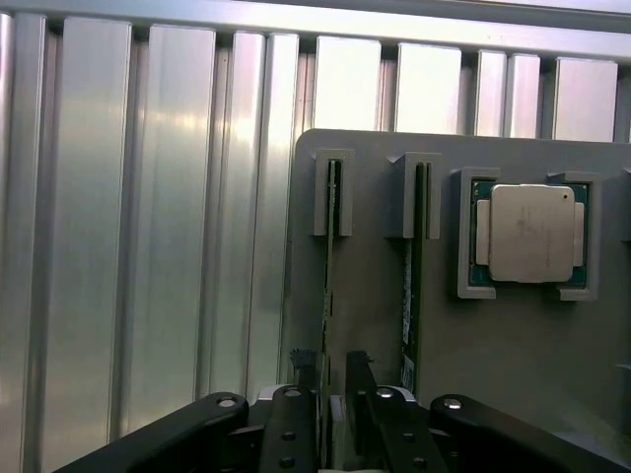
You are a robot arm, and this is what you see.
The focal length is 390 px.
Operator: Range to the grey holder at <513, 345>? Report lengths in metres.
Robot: 0.182 metres
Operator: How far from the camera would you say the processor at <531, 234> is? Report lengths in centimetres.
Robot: 16.8 centimetres
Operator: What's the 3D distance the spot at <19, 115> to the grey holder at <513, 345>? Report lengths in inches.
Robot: 10.1 inches
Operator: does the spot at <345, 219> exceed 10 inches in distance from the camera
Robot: no
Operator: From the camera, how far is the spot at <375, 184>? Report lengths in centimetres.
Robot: 18.0 centimetres
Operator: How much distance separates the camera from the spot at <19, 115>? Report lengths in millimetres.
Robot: 180 millimetres
